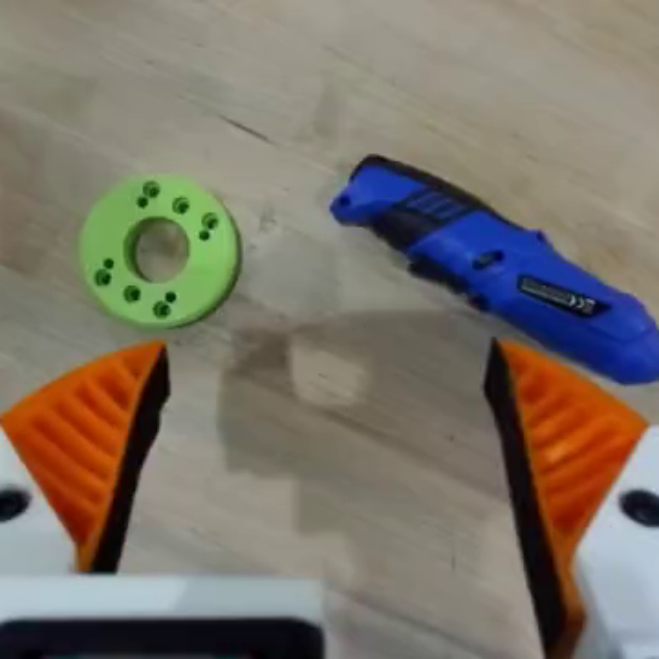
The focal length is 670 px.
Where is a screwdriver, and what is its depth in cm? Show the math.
Location: (506, 273)
Endpoints: (493, 314), (539, 231)
Size in the image = √((539 − 493)² + (314 − 231)²) = 95 px
Physical size ≈ 4.5 cm
Distance from the camera = focal length × physical size ÷ size in the image = 670 × 4.5 ÷ 95 = 31.7 cm
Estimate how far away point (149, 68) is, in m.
0.379
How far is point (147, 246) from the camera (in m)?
0.373
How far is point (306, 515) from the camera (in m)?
0.370
